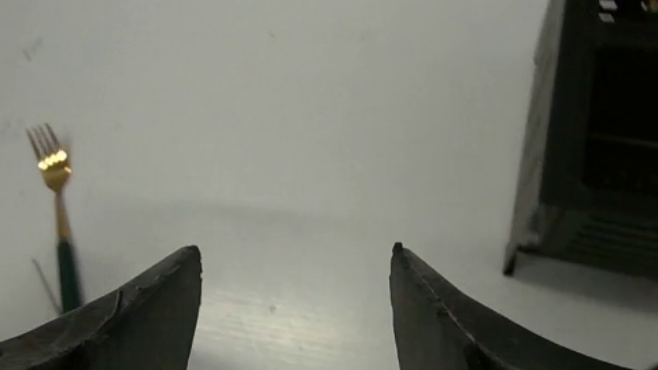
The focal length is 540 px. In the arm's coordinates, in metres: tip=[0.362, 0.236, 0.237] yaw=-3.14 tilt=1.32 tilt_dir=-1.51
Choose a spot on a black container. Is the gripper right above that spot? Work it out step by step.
Black container: at (625, 121)
Going straight down, the gripper lands at: (385, 366)
Offset right in the image: about 0.151 m
Offset up in the image: about 0.122 m
Image right, in the arm's axes = (cos(yaw), sin(yaw)) = (cos(-3.14), sin(-3.14)) = (-1.000, -0.002)
Image up, in the arm's axes = (-sin(yaw), cos(yaw)) = (0.002, -1.000)
Move = offset right * image right + offset up * image up = 0.151 * (-1.000, -0.002) + 0.122 * (0.002, -1.000) = (-0.151, -0.122) m
New position = tip + move = (0.362, 0.236) + (-0.151, -0.122) = (0.211, 0.114) m
Distance to move = sqrt((-0.151)^2 + (-0.122)^2) = 0.194 m
Lined up (within 0.02 m)? 0.194 >= 0.02, so no
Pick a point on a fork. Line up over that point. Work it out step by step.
Fork: at (52, 156)
Going straight down, the gripper lands at: (385, 366)
Offset right in the image: about -0.269 m
Offset up in the image: about 0.172 m
Image right, in the arm's axes = (cos(yaw), sin(yaw)) = (cos(-3.14), sin(-3.14)) = (-1.000, -0.002)
Image up, in the arm's axes = (-sin(yaw), cos(yaw)) = (0.002, -1.000)
Move = offset right * image right + offset up * image up = -0.269 * (-1.000, -0.002) + 0.172 * (0.002, -1.000) = (0.269, -0.171) m
New position = tip + move = (0.362, 0.236) + (0.269, -0.171) = (0.631, 0.065) m
Distance to move = sqrt(0.269^2 + (-0.171)^2) = 0.319 m
Lined up before the move (within 0.02 m)? 0.319 >= 0.02, so no
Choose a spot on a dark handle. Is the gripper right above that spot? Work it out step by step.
Dark handle: at (65, 276)
Going straight down, the gripper lands at: (385, 366)
Offset right in the image: about -0.237 m
Offset up in the image: about 0.068 m
Image right, in the arm's axes = (cos(yaw), sin(yaw)) = (cos(-3.14), sin(-3.14)) = (-1.000, -0.002)
Image up, in the arm's axes = (-sin(yaw), cos(yaw)) = (0.002, -1.000)
Move = offset right * image right + offset up * image up = -0.237 * (-1.000, -0.002) + 0.068 * (0.002, -1.000) = (0.237, -0.068) m
New position = tip + move = (0.362, 0.236) + (0.237, -0.068) = (0.599, 0.168) m
Distance to move = sqrt(0.237^2 + (-0.068)^2) = 0.247 m
Lined up (within 0.02 m)? 0.247 >= 0.02, so no
